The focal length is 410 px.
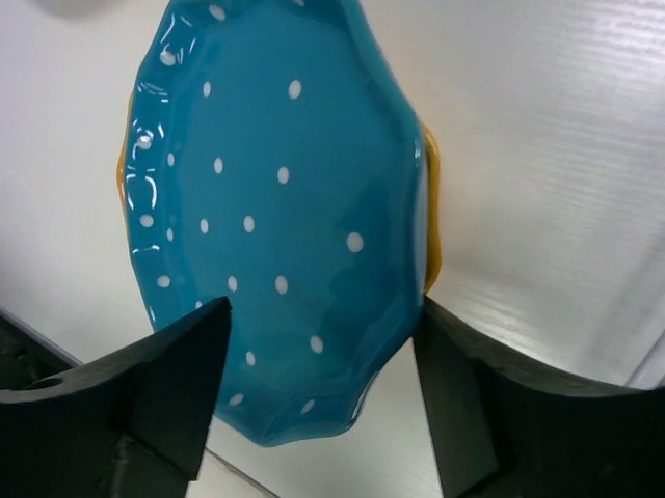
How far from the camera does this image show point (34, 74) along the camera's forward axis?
29.5 cm

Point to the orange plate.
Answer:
[429, 209]

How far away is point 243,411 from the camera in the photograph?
0.196m

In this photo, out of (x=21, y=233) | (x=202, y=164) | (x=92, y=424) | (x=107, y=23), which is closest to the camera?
(x=92, y=424)

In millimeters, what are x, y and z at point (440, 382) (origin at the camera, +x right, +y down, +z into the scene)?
(29, 36, 113)

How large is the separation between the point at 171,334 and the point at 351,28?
127 mm

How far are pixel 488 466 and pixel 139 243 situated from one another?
0.211 metres

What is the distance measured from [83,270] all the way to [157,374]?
0.278m

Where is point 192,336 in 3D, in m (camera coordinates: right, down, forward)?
(-0.039, 0.023, 0.112)

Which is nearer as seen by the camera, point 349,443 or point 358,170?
point 358,170

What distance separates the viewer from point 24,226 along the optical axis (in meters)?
0.343

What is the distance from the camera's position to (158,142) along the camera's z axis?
22.3 cm

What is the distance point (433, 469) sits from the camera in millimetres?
215

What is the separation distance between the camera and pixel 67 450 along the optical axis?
0.060m

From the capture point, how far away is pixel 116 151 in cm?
27.2

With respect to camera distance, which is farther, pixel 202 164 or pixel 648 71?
pixel 202 164

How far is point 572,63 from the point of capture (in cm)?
15.3

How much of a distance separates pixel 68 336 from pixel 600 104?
406mm
